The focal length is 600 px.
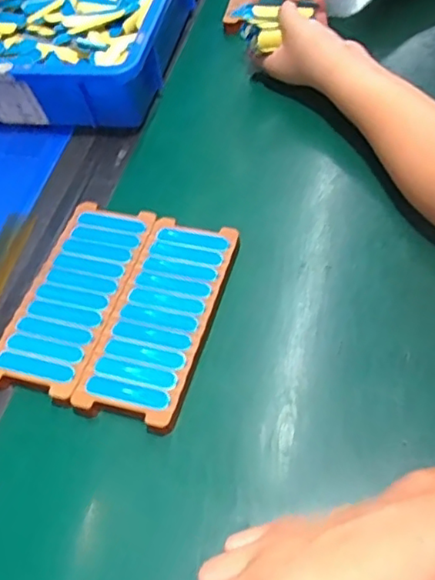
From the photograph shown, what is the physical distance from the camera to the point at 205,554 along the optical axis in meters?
0.362

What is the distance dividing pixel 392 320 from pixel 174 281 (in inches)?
6.59

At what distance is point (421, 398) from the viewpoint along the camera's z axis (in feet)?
1.320

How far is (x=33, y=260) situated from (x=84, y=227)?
5.4cm

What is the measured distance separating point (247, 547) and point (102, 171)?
37.0cm

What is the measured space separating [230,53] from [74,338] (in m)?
0.400

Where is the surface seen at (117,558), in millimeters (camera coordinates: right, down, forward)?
(-60, 162, 366)

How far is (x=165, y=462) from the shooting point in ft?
1.311

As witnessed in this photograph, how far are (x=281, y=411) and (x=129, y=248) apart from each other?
18.2 cm

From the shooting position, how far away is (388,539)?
11.43 inches

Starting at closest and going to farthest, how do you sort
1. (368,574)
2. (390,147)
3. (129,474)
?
(368,574) < (129,474) < (390,147)

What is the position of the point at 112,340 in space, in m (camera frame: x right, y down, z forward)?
(-0.076, 0.037, 0.440)

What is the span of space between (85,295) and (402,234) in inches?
10.24

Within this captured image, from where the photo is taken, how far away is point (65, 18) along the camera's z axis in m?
0.625

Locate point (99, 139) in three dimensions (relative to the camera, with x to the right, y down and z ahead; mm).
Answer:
(-115, -148, 589)

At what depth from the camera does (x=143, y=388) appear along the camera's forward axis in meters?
0.417

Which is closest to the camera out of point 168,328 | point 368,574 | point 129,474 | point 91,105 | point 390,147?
point 368,574

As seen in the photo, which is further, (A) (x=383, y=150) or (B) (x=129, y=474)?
(A) (x=383, y=150)

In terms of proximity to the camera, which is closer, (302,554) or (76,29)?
(302,554)

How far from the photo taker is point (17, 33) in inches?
24.67

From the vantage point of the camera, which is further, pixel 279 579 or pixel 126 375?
pixel 126 375

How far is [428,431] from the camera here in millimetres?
388

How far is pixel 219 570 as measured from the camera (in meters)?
0.330
